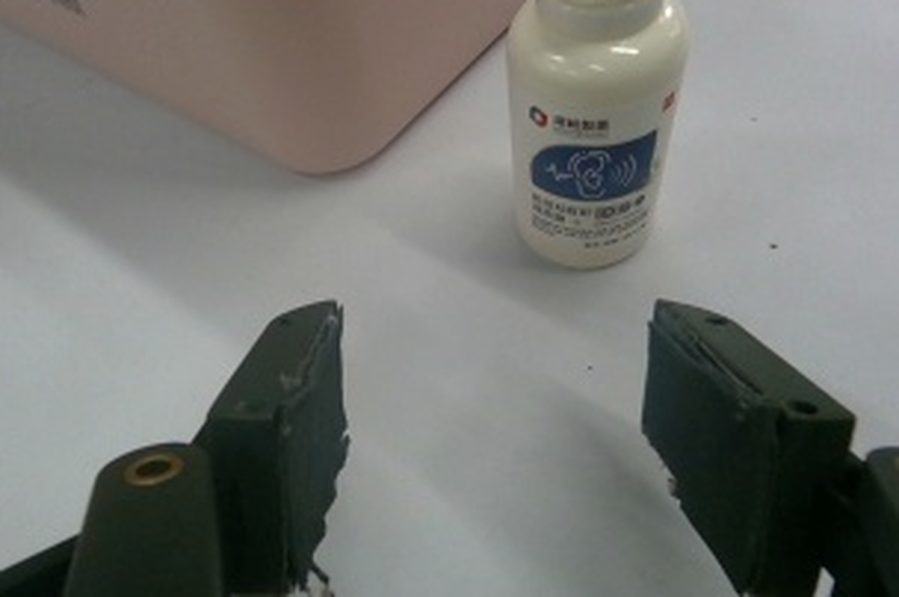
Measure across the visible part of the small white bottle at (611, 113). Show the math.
Physical size ≈ 2.7 cm
Opposite edges: (513, 113), (672, 113)
Size in pixels = 672 - 513 = 159 px
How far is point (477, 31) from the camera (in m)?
0.175
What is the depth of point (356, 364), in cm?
13.9
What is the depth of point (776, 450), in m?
0.067
